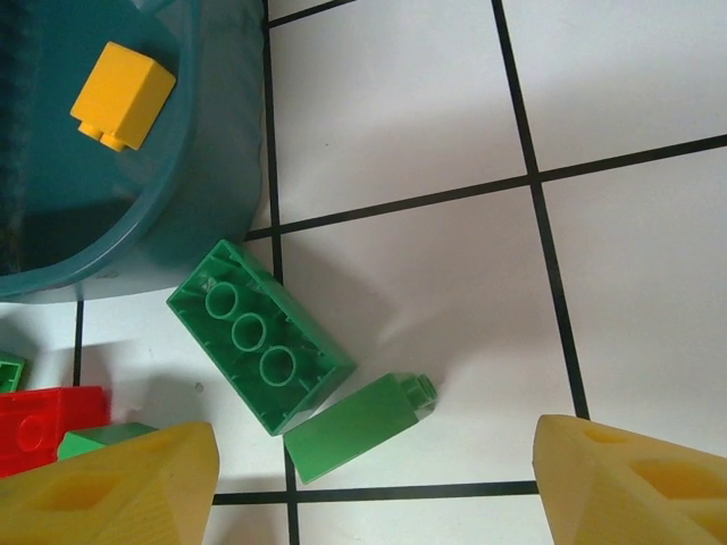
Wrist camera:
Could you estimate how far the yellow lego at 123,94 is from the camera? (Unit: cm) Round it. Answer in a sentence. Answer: Looking through the camera, the yellow lego at 123,94 is about 20 cm away.
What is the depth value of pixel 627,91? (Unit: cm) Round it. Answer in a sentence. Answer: From where the picture was taken, pixel 627,91 is about 15 cm away.
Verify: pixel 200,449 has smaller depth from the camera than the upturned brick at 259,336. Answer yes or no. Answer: Yes
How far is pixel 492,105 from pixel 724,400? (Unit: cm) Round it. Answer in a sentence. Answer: The distance of pixel 492,105 from pixel 724,400 is about 12 cm.
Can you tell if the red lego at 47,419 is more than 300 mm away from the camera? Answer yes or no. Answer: No
